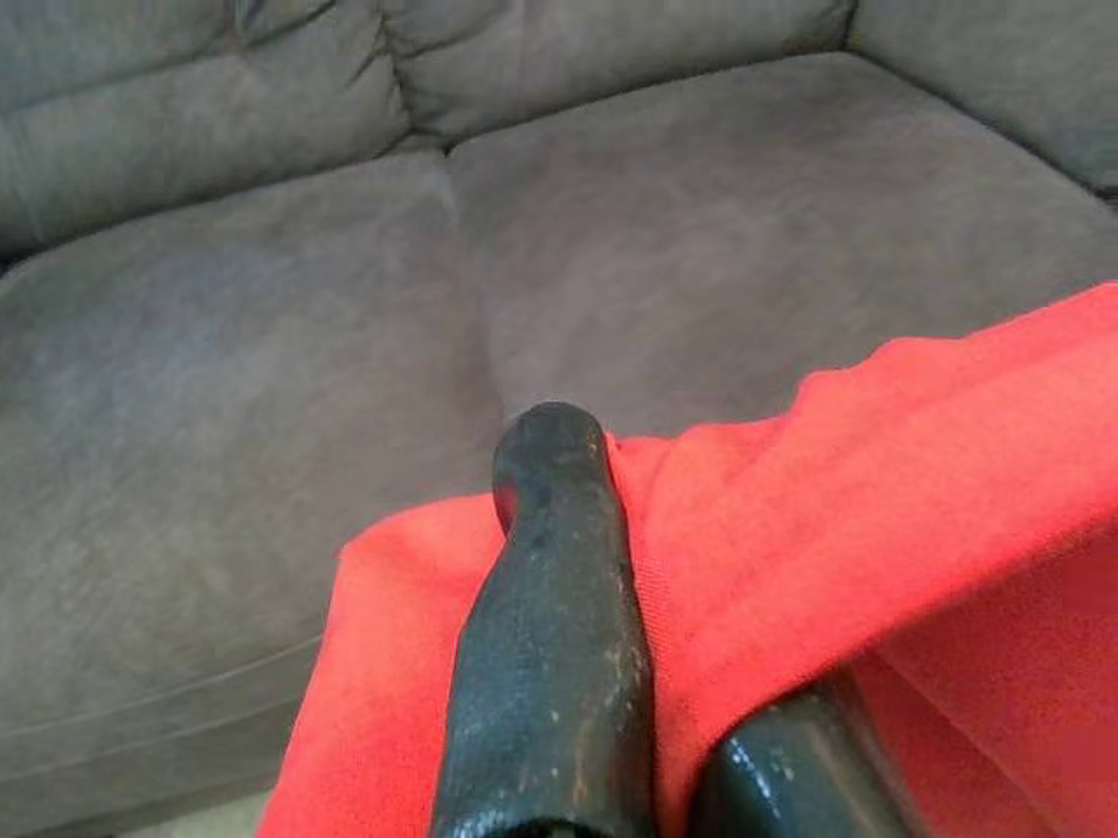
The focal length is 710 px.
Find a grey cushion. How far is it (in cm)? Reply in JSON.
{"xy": [696, 243], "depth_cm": 52.6}
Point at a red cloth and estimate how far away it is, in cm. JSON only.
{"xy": [921, 519], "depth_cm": 5.5}
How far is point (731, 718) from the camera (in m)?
0.053
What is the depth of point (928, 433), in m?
0.061
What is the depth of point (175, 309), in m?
0.567
